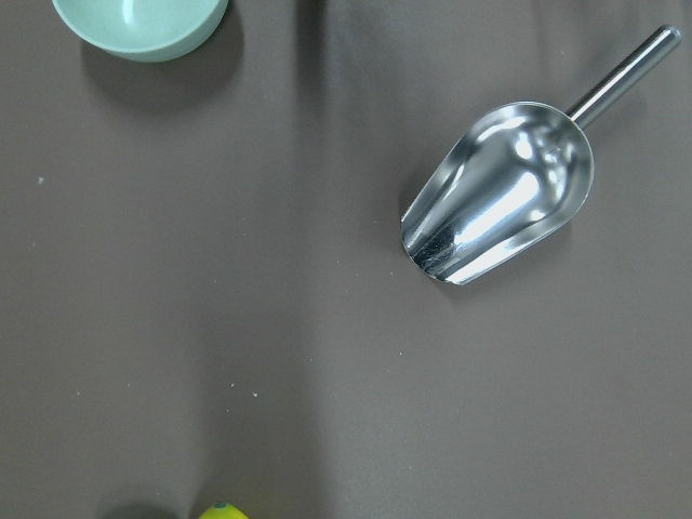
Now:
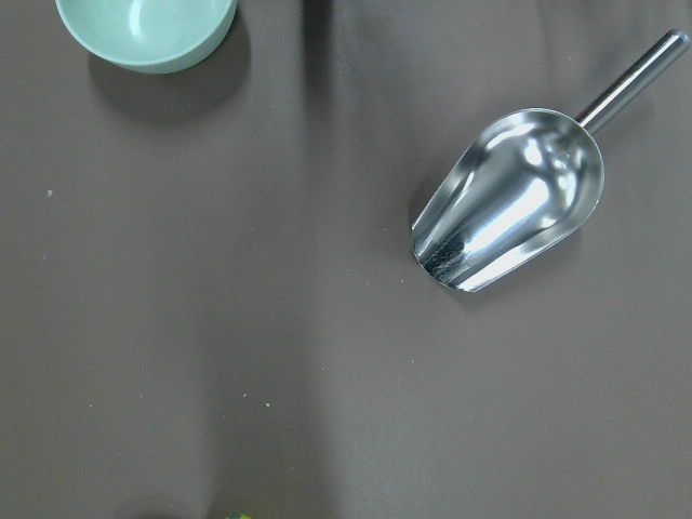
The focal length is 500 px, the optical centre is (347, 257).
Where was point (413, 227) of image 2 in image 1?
[403, 219]
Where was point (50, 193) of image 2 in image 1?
[41, 180]
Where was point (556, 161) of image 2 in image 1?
[547, 155]
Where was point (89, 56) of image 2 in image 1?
[82, 44]
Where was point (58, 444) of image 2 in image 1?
[46, 432]
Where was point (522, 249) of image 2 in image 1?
[512, 242]
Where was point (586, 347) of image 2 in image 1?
[574, 342]
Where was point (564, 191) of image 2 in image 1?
[555, 185]
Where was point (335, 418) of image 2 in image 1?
[322, 410]
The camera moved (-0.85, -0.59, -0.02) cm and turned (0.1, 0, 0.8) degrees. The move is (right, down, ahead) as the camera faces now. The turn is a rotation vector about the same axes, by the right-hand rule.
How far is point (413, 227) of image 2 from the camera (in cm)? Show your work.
Same point in image 1: (403, 219)
Lens distortion: small
Without the rotation = (403, 219) rotated by (-0.1, 0, -0.8) degrees = (402, 219)
Shift in x = 402 − 413 = -11 px
Pixels from centre = 402 − 347 = 55 px
Depth = (focal length × move right − pixels from centre × move ahead) / shift = (500 × (-0.85) − 55 × (-0.02)) / (-11) = (-425 − (-1.1)) / (-11) = -423.9 / (-11) = 38.5 cm
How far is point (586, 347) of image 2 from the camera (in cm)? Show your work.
Same point in image 1: (574, 342)
Lens distortion: small
Without the rotation = (574, 342) rotated by (-0.1, 0, -0.8) degrees = (575, 340)
Shift in x = 575 − 586 = -11 px
Pixels from centre = 575 − 347 = 228 px
Depth = (focal length × move right − pixels from centre × move ahead) / shift = (500 × (-0.85) − 228 × (-0.02)) / (-11) = (-425 − (-4.56)) / (-11) = -420.44 / (-11) = 38.2 cm
